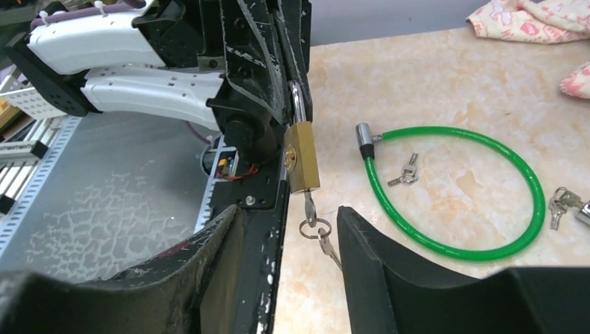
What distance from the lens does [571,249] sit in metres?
0.351

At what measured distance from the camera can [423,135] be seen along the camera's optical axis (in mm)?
477

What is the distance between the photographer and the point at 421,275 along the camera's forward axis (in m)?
0.071

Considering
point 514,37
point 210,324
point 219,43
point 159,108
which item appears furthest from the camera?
point 514,37

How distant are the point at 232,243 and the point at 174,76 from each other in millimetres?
367

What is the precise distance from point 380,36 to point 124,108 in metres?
0.506

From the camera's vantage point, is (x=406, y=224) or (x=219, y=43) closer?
(x=219, y=43)

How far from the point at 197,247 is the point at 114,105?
43.1 centimetres

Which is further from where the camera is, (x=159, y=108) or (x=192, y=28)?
(x=159, y=108)

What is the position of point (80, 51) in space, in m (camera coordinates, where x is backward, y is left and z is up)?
(-0.381, 0.252, 0.136)

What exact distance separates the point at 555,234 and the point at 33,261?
0.728m

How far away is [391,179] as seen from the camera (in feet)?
1.477

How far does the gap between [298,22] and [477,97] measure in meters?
0.418

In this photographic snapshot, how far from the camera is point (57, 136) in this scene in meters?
0.672

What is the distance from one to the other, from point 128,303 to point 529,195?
0.469 meters

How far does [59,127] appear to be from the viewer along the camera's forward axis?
687 millimetres

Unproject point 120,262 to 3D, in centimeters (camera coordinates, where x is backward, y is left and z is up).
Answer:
(-47.2, 25.4, -13.9)

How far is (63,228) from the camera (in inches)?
20.95

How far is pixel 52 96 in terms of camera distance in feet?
1.453

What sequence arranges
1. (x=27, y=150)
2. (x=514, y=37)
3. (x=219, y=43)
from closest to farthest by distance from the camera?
(x=219, y=43)
(x=514, y=37)
(x=27, y=150)

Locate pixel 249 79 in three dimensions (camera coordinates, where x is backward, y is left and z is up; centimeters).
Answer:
(-21.3, 3.0, 5.7)

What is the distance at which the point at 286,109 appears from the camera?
167mm

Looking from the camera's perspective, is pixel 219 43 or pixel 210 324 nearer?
pixel 210 324
